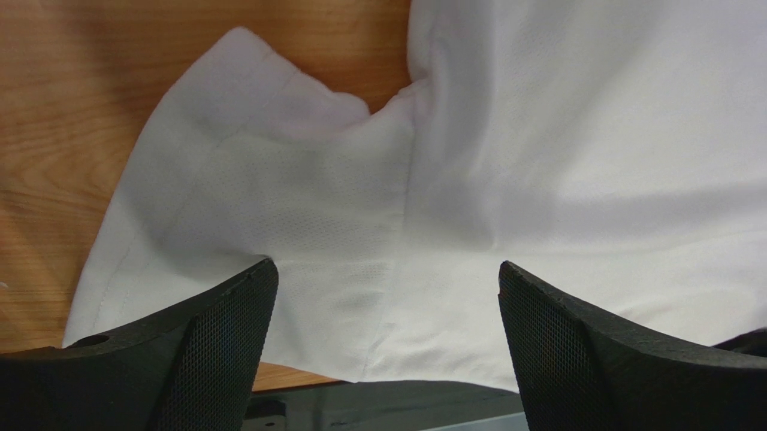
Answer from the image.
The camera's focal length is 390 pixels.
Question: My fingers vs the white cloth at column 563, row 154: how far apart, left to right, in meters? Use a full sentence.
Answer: Measured left/right from the fingertips, the white cloth sits 0.07 metres to the right.

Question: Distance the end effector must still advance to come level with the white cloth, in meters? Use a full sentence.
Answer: Along where the gripper points, the separation between its tips and the white cloth is 0.03 metres.

